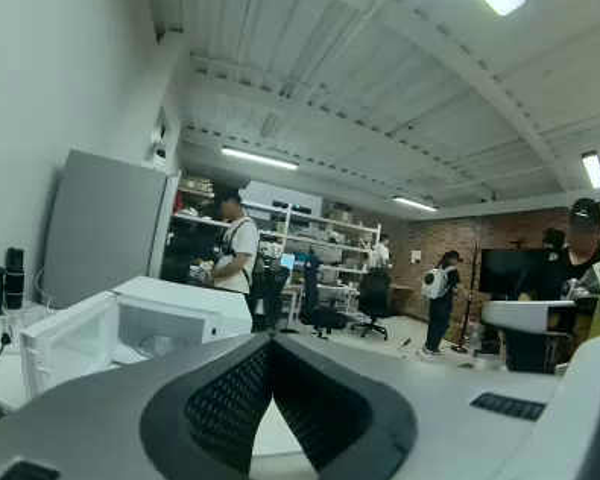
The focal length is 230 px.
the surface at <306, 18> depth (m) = 1.3
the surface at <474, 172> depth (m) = 3.3
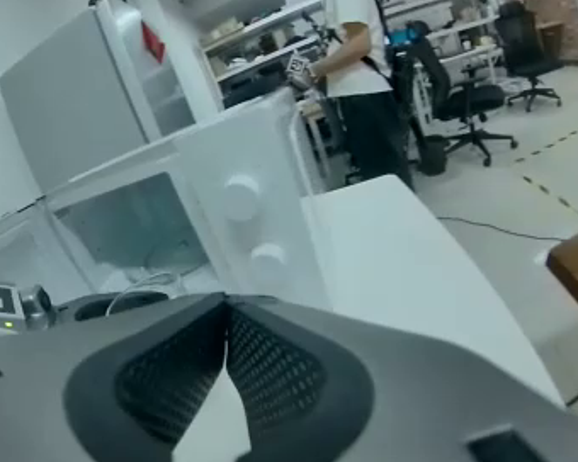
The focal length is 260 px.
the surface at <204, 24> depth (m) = 2.9
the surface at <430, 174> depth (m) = 2.0
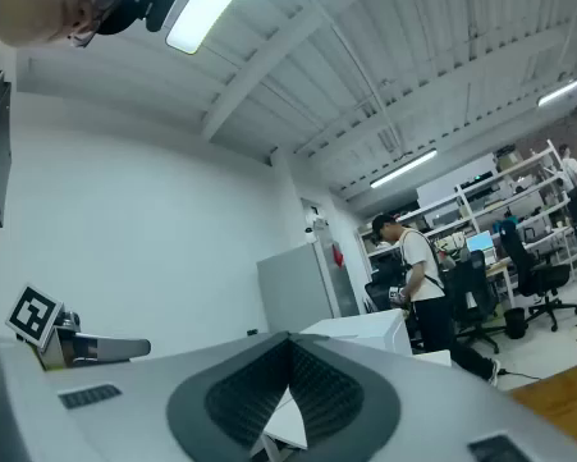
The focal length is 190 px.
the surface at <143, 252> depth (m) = 1.0
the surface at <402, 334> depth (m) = 0.7
